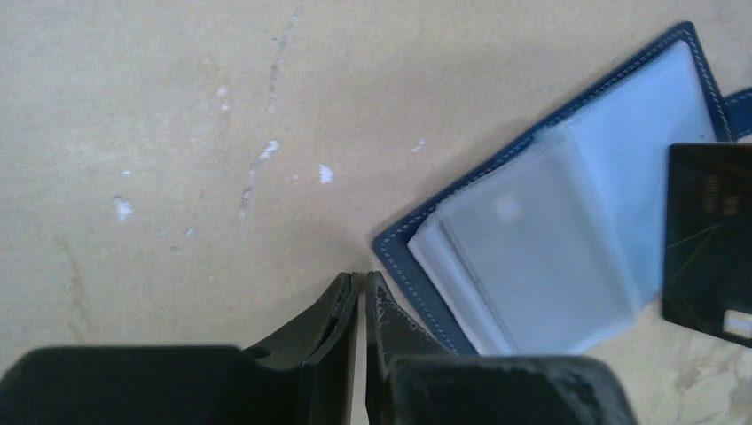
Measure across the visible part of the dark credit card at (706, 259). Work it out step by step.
Real span ≈ 8.1 cm
Edges: (706, 143), (706, 333)
Apparent span = 333 − 143 = 190 px
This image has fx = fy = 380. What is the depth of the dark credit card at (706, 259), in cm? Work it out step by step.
Distance = focal length × real span / apparent span = 380 × 8.1 / 190 = 16.2 cm
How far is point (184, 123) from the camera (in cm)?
12.9
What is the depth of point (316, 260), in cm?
14.8
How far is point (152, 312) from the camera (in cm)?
14.1
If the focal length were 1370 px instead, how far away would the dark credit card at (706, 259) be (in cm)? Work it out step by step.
Distance = focal length × real span / apparent span = 1370 × 8.1 / 190 = 58.4 cm
